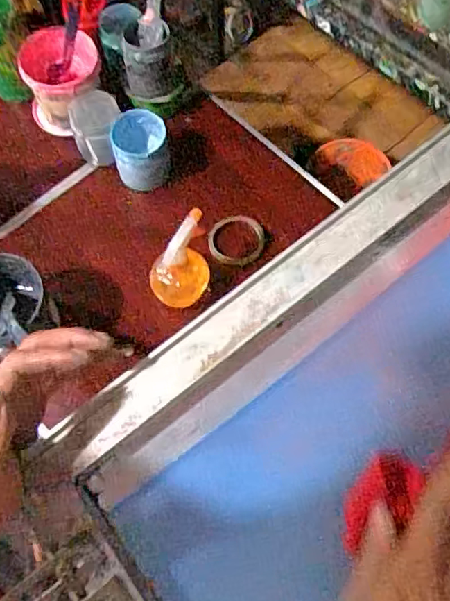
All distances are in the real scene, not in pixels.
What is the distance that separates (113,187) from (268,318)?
63.2 cm

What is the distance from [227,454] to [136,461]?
2.47 inches

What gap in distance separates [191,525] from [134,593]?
0.06m

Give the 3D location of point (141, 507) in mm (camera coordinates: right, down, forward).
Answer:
(-57, 140, 373)

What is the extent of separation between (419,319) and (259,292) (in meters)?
0.12

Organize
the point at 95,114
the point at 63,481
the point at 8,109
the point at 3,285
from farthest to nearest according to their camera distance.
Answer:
the point at 8,109
the point at 95,114
the point at 3,285
the point at 63,481

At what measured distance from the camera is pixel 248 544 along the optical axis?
14.37 inches

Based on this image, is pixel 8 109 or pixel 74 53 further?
pixel 8 109

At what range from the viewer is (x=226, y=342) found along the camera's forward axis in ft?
1.23

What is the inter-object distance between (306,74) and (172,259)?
121.2 cm

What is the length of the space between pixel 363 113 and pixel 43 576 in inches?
66.39

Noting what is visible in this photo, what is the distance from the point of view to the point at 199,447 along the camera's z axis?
0.38 metres

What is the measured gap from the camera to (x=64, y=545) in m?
0.34

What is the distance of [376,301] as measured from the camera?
398 mm

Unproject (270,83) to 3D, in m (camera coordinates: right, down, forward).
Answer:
(0.150, -0.712, 1.770)

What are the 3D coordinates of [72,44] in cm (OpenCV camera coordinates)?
(-24.8, -41.7, 87.2)

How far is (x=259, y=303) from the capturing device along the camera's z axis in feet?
1.25

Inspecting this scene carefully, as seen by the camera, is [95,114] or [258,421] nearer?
[258,421]

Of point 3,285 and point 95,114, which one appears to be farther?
point 95,114

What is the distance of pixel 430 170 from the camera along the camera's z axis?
399 millimetres

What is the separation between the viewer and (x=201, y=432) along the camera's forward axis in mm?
385

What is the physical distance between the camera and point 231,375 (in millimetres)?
393

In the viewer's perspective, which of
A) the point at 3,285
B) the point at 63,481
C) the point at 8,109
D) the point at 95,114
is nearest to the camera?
the point at 63,481
